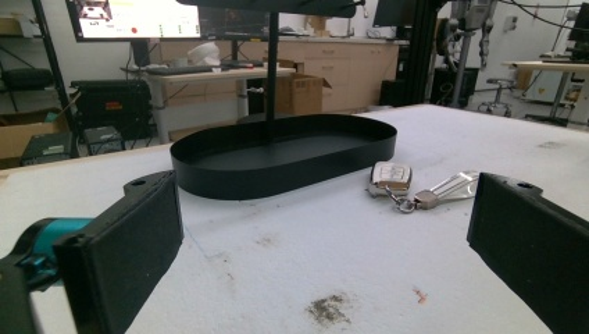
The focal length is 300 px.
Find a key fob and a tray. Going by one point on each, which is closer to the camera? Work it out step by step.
Key fob: at (389, 174), depth ≈ 29.7 cm
Tray: at (252, 160), depth ≈ 37.3 cm
Comparison: 29.7 < 37.3
Answer: key fob
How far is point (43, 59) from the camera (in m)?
2.30
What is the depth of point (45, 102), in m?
2.29
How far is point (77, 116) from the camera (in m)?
2.21
